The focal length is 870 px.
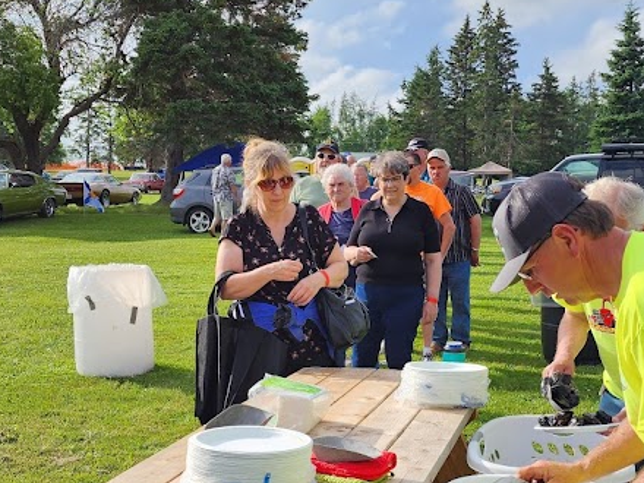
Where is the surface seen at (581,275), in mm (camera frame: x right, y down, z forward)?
(582, 79, 1931)

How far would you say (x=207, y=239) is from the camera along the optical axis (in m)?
20.5

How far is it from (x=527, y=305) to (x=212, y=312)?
24.6 ft

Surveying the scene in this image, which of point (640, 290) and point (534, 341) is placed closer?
point (640, 290)

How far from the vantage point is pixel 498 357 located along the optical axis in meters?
7.79

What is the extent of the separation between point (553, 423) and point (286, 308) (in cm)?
133

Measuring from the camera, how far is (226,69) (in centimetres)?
3327

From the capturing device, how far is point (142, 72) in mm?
32456

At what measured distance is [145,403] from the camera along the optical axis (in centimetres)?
651

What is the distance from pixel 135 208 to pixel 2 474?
29.5 metres

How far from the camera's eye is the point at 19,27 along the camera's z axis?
31487 mm

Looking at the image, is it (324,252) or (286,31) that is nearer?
(324,252)

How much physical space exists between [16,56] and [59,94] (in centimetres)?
205

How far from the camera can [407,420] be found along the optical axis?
3.18 metres

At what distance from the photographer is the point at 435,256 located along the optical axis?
5.87m

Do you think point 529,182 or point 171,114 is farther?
point 171,114

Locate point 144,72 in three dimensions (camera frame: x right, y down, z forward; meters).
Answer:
(-6.37, -5.96, 32.42)

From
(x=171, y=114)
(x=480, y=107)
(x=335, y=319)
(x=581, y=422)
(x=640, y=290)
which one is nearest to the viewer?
(x=640, y=290)

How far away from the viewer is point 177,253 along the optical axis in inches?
657

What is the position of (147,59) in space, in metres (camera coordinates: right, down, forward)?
(-6.17, -6.33, 32.01)

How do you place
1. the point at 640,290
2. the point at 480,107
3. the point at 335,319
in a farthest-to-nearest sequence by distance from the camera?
the point at 480,107 > the point at 335,319 > the point at 640,290

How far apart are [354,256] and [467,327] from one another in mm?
2571

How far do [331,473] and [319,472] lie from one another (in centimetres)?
4
